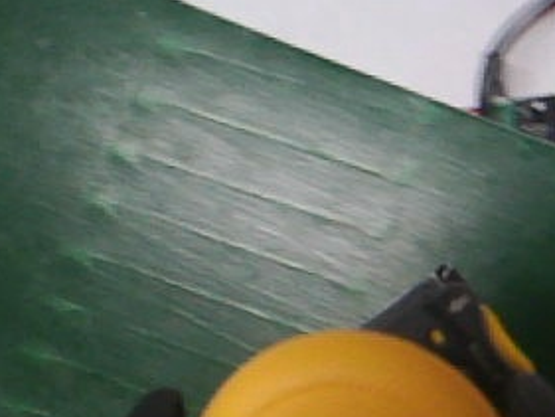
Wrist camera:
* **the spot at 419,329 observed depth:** 12 cm
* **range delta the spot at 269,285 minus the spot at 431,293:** 12 cm
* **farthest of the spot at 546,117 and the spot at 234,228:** the spot at 546,117
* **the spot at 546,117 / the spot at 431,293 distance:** 18 cm
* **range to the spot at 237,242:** 25 cm
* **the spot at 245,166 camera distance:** 25 cm
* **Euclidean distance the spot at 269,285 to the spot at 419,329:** 12 cm
